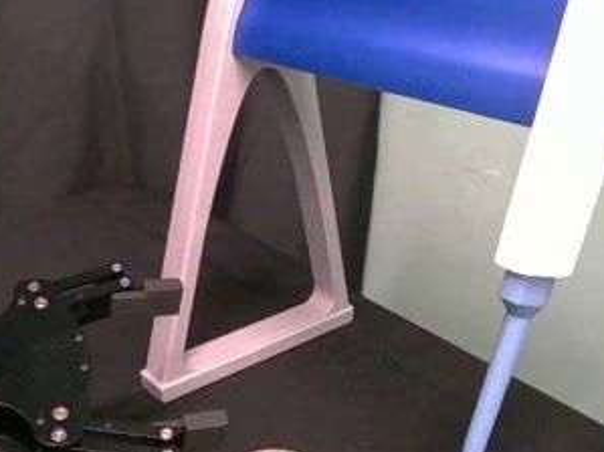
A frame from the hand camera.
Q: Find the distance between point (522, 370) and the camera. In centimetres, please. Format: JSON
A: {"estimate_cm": 91.7}
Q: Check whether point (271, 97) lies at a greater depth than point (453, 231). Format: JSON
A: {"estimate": false}
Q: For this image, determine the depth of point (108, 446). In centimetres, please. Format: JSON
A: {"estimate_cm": 30.1}
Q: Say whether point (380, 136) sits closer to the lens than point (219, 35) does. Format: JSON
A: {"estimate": false}
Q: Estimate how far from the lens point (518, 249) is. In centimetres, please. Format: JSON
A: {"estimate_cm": 28.6}
